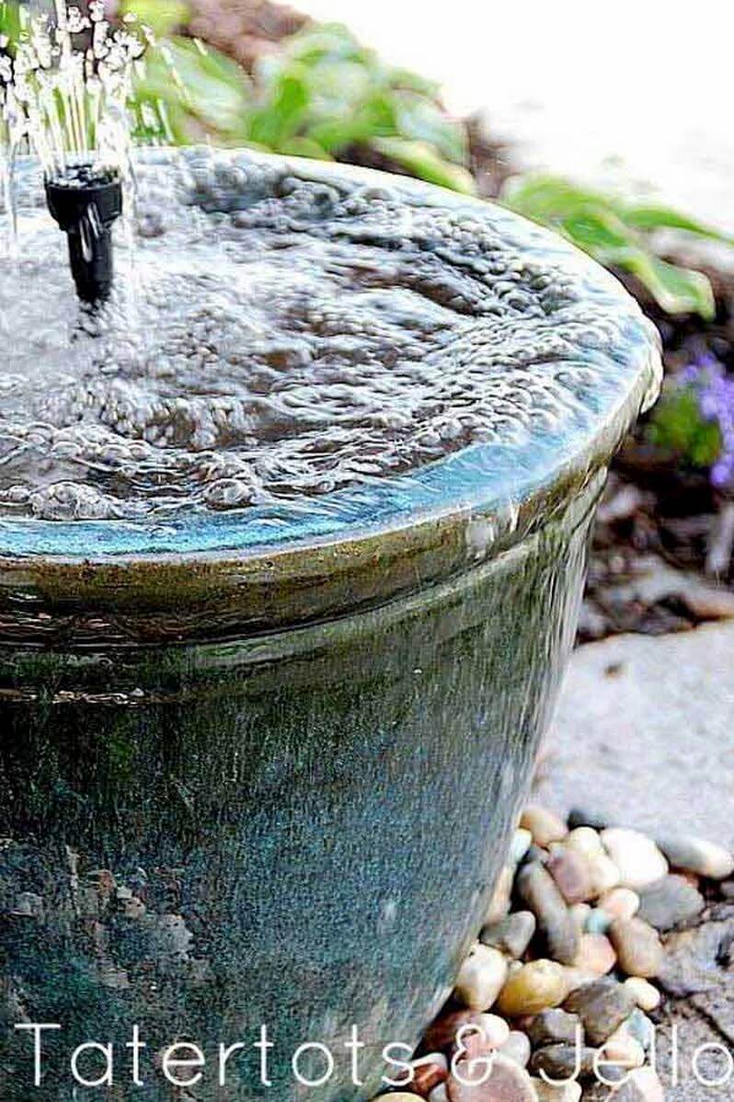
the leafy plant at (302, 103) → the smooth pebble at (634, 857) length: 0.72 m
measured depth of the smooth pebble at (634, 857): 1.42 m
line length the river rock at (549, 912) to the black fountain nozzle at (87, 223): 0.50 m
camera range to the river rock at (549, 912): 1.36 m
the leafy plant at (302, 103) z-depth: 1.85 m
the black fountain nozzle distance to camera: 1.12 m
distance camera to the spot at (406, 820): 1.09 m
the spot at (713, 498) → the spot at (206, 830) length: 0.84 m
